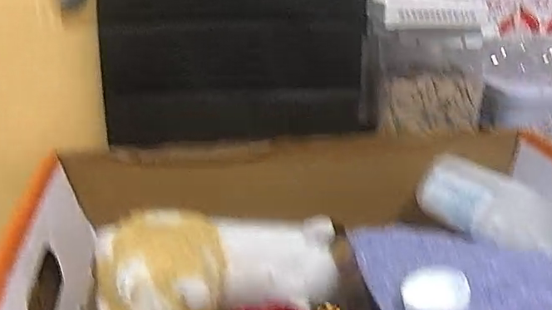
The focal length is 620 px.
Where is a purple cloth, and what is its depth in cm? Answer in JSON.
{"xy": [493, 291], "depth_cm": 26.9}
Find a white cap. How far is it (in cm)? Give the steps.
Location: (434, 293)
Endpoints: (400, 290), (470, 295)
Apparent size = sqrt((470 - 400)**2 + (295 - 290)**2) = 70 px
Actual size ~ 3.1 cm
Distance = focal length * actual size / apparent size = 620 * 3.1 / 70 = 27.5 cm
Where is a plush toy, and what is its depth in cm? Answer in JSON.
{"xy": [194, 266], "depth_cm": 26.1}
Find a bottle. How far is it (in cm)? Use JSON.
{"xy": [484, 199], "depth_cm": 35.5}
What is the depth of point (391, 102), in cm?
55.9
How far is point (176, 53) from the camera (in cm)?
51.7
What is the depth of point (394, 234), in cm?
35.3
